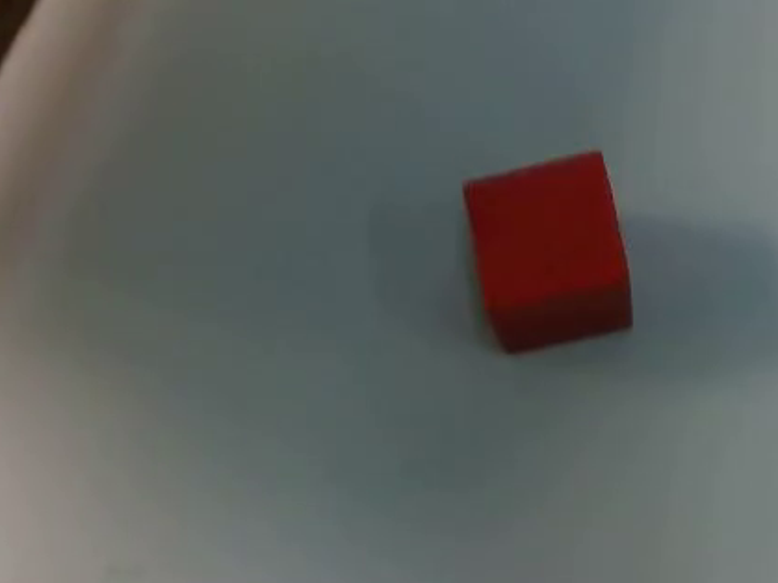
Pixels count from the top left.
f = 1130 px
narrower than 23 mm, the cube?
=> No.
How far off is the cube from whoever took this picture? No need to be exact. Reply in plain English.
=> I'd say 376 mm.
